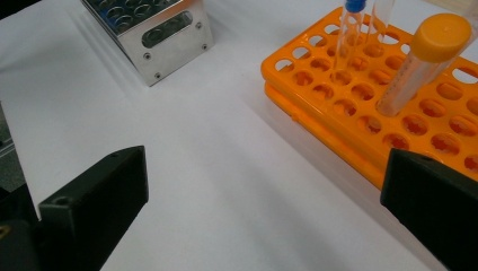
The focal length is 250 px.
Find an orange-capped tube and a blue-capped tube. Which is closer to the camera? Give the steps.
Orange-capped tube: pixel (423, 62), depth ~ 12.4 cm
Blue-capped tube: pixel (351, 34), depth ~ 17.6 cm
Depths: 12.4 < 17.6
Closer: orange-capped tube
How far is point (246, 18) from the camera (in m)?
0.345
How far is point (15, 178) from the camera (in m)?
1.032
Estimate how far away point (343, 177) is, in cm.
21.4
